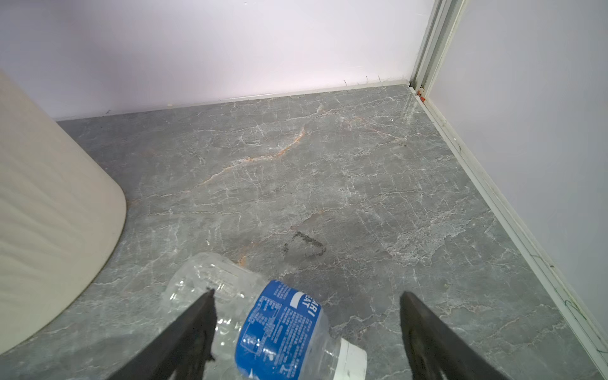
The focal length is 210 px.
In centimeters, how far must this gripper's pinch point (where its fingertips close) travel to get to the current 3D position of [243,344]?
8.6

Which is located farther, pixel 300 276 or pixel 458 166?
pixel 458 166

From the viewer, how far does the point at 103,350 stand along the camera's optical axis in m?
0.200

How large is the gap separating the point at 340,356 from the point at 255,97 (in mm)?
422

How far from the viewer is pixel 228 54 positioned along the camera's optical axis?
1.313 feet

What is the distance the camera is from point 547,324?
19.4 centimetres

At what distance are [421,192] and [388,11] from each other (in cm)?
30.6

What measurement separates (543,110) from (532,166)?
61 mm

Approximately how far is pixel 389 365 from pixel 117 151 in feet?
1.541

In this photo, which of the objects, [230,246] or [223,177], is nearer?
[230,246]

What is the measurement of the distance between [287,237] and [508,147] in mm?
315

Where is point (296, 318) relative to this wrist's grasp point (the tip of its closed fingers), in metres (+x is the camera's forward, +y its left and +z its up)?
(0.061, 0.007, -0.042)

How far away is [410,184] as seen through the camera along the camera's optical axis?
0.949ft

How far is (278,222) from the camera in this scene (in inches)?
10.51

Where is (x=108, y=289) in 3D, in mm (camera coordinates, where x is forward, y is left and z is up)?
(232, 216, -108)

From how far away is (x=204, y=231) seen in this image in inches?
10.45

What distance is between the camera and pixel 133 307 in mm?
220

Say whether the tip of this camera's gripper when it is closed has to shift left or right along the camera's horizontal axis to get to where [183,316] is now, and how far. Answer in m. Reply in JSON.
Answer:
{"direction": "left", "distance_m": 0.043}

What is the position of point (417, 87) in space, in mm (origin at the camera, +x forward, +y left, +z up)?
(453, -234, 190)

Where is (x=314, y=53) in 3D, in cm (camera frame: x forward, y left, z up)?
(41.5, -1.4, 23.6)

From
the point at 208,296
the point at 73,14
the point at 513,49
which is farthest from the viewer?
the point at 73,14

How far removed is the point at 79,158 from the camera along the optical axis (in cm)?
23.4

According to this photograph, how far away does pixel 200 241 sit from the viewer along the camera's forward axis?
0.845ft

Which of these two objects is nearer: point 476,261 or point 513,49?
point 476,261

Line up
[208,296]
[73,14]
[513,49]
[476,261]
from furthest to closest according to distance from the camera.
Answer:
[73,14], [513,49], [476,261], [208,296]

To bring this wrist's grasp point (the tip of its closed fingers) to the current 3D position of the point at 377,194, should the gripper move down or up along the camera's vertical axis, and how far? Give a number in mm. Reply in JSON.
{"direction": "up", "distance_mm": 36}

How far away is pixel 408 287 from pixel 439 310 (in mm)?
31
